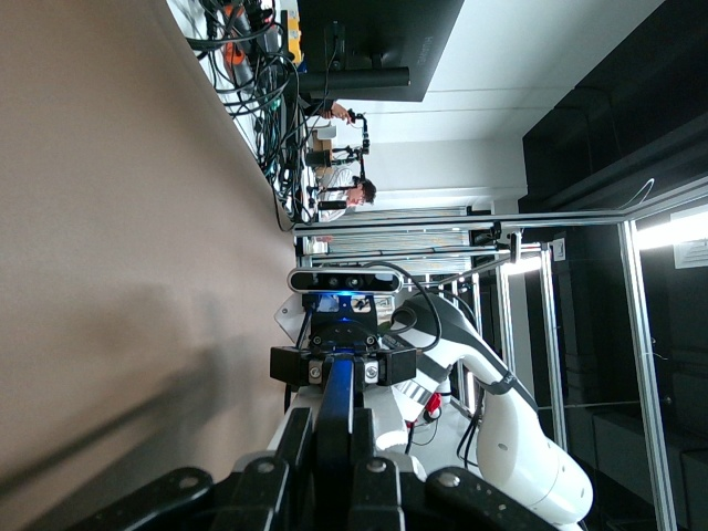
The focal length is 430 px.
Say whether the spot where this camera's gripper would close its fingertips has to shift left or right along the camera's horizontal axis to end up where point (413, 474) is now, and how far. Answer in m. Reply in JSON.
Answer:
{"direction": "right", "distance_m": 0.026}

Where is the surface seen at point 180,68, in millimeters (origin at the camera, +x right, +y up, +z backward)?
(-190, 218, -459)

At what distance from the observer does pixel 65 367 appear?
0.248 m

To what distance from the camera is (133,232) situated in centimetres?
33.7

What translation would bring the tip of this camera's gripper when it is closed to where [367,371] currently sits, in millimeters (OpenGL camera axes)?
(17, -7, -129)

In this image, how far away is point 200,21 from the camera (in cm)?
54.5

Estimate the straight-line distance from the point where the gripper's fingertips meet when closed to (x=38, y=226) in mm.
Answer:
196

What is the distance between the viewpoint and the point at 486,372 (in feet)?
2.035

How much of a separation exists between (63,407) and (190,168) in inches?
11.87

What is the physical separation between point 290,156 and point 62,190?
96.1cm

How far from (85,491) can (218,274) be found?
0.329 metres

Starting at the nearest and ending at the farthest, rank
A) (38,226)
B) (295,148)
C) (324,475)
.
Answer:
(324,475) → (38,226) → (295,148)

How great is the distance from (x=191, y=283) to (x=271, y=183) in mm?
613

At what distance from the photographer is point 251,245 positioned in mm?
776

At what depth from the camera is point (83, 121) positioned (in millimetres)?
276

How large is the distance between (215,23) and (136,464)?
53.0cm

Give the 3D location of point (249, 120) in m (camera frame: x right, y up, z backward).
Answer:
(-0.213, 0.296, -0.843)

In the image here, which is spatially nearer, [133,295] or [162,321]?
[133,295]

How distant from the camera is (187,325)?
1.455 ft

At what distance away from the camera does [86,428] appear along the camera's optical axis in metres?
0.264

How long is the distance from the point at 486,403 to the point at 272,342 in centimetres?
48.2

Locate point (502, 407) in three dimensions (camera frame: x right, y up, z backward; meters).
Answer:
(0.217, -0.206, -0.638)

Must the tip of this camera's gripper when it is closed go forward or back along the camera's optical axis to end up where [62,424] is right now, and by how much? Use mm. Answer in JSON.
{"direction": "forward", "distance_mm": 78}

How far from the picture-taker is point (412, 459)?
17.1cm

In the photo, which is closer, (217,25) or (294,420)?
(294,420)

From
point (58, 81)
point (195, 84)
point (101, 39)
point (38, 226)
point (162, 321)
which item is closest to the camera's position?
point (38, 226)

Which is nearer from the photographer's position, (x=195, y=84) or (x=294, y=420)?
(x=294, y=420)
